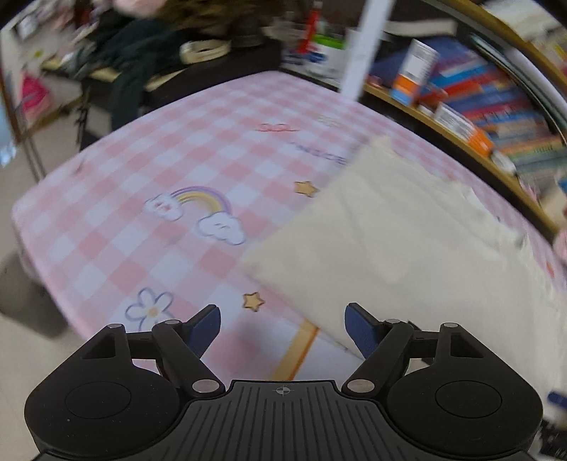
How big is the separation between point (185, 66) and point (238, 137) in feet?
0.752

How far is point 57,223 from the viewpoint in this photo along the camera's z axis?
0.184 metres

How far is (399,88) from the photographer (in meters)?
0.421

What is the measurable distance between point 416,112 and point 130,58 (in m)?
0.552

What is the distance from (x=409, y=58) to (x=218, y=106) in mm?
369

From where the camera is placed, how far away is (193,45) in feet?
1.221

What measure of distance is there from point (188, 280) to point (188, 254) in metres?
0.023

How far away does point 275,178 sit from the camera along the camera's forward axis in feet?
0.897

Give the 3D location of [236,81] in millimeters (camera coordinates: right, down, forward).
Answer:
(-88, -304, 420)

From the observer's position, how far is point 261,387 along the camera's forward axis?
0.060 metres

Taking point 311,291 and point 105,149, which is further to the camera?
point 105,149

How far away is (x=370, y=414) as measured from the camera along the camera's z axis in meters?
0.049

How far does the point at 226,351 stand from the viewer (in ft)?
0.539

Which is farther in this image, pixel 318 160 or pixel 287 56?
pixel 287 56

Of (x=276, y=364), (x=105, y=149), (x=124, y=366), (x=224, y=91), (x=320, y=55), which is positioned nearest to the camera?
(x=124, y=366)

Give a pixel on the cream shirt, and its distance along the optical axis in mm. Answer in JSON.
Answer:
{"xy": [407, 248], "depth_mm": 256}

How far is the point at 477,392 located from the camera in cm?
4.7

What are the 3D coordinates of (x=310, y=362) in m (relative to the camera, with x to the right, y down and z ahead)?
(0.019, 0.081, 0.171)
